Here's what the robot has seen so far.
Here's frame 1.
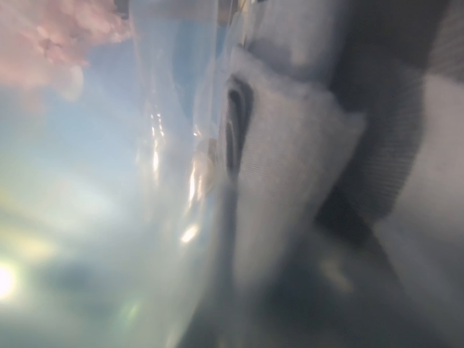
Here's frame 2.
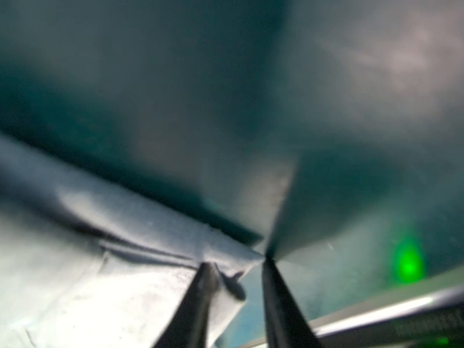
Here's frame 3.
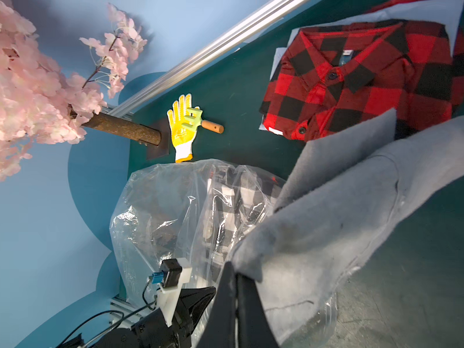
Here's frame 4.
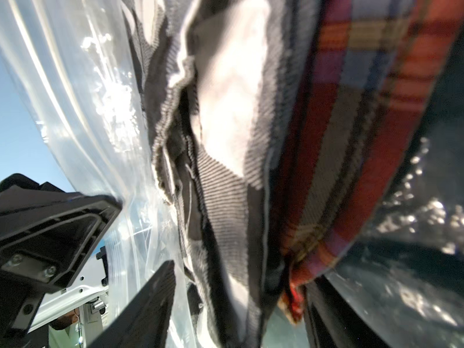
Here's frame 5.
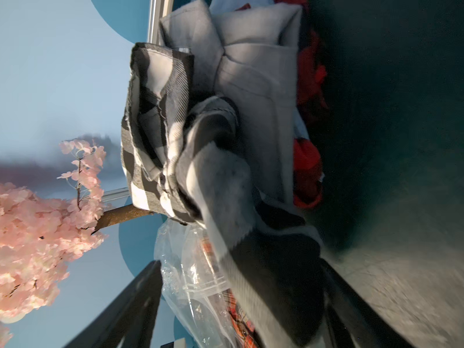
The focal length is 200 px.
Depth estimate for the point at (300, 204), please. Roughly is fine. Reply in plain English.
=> The z-distance from the camera to the point at (300, 204) is 18 centimeters.
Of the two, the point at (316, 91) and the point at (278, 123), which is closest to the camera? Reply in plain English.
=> Between the point at (316, 91) and the point at (278, 123), the lens is nearest to the point at (278, 123).
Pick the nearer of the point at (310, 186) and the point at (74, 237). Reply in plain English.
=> For the point at (310, 186) versus the point at (74, 237), closer to the camera is the point at (310, 186).
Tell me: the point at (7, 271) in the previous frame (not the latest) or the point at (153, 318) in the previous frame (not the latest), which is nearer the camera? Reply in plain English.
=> Of the point at (7, 271) in the previous frame (not the latest) and the point at (153, 318) in the previous frame (not the latest), the one in front from the camera's view is the point at (153, 318) in the previous frame (not the latest).
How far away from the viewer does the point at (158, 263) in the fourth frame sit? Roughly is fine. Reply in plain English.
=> The z-distance from the camera to the point at (158, 263) in the fourth frame is 26 centimeters.
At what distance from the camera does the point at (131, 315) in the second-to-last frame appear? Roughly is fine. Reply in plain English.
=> The range from the camera to the point at (131, 315) in the second-to-last frame is 6 centimeters.
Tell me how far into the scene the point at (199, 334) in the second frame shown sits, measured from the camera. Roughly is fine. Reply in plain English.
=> The point at (199, 334) in the second frame shown sits 7 centimeters from the camera.
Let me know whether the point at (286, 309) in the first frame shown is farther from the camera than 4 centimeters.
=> yes
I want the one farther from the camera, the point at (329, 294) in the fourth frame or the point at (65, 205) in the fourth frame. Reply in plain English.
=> Depth comparison of the point at (329, 294) in the fourth frame and the point at (65, 205) in the fourth frame: the farther is the point at (65, 205) in the fourth frame.
